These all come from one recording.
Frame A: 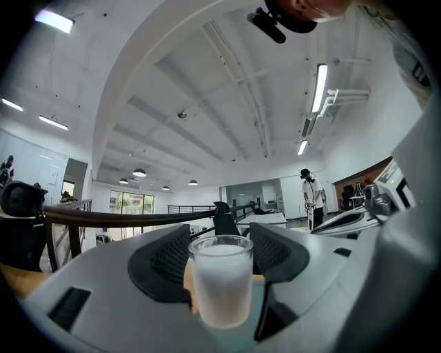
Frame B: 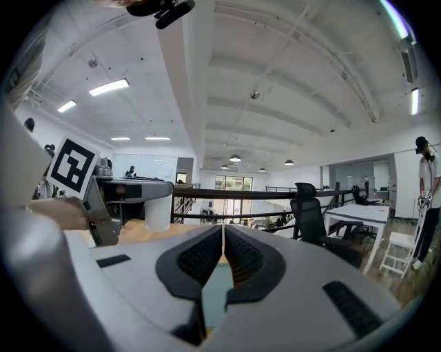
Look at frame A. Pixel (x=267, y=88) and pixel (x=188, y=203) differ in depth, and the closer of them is pixel (x=267, y=88).
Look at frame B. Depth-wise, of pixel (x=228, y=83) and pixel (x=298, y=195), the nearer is pixel (x=298, y=195).
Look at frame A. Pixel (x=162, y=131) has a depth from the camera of 3.54m.
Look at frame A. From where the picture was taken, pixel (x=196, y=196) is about 6.95m away.
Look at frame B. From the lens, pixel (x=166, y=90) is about 2.44m away.
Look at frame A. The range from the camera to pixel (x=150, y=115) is 2.61m.
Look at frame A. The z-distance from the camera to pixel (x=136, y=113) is 2.48m.
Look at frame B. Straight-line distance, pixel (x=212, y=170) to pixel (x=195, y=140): 4.96m.
